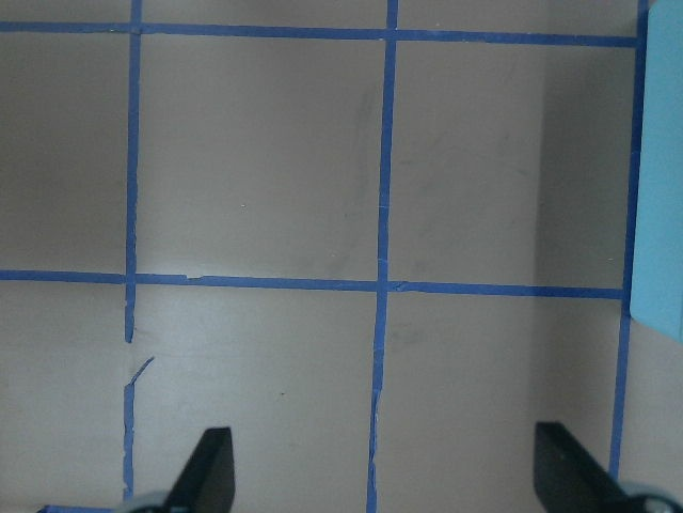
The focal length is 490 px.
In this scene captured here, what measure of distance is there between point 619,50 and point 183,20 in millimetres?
415

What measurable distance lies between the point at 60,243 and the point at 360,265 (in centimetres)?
29.4

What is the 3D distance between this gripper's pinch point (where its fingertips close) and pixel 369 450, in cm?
35.9

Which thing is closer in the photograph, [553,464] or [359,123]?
[553,464]

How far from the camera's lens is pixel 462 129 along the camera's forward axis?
471mm

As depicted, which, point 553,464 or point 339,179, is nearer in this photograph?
point 553,464

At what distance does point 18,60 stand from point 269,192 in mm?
272

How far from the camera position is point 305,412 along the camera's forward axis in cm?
49.0

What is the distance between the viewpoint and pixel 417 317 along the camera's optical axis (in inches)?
19.01

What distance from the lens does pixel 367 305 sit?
483 mm

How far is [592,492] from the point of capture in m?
0.111

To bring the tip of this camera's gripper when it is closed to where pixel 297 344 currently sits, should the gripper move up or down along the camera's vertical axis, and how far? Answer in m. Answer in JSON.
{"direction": "down", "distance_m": 0.030}

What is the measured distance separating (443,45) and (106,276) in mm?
394

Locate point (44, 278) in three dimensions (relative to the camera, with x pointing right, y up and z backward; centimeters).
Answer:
(-29.9, -2.5, -48.4)

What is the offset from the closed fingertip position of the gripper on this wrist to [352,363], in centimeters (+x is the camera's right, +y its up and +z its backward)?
(-0.6, -4.9, -32.7)

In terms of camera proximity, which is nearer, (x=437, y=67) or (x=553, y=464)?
(x=553, y=464)

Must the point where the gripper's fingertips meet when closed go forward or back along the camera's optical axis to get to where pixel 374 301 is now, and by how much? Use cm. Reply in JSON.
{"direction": "forward", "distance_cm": 32.3}

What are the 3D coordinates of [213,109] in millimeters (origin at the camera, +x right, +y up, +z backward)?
(-128, 137, -472)

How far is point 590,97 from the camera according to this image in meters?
0.468

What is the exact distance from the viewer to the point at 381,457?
49.2 cm

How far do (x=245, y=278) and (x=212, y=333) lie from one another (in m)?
0.064

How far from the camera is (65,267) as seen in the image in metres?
0.483

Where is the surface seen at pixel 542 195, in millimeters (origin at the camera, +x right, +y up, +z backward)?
(187, 56, -474)

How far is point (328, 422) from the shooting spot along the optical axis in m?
0.490

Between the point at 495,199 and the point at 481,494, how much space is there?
0.294 meters
